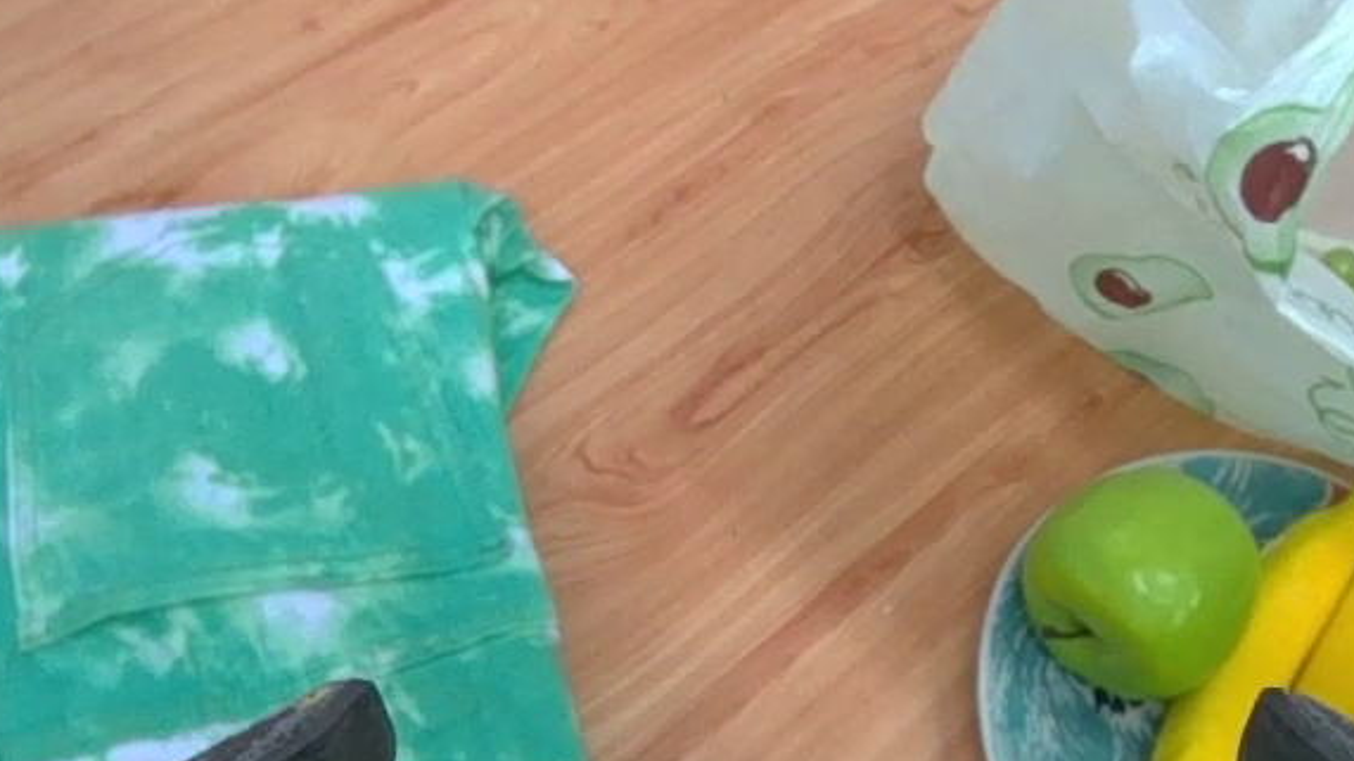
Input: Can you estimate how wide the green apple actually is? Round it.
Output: 8 cm
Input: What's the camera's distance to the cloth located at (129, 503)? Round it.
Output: 52 cm
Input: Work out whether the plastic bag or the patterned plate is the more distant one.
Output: The patterned plate
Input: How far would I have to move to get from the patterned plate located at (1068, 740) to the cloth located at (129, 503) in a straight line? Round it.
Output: 34 cm
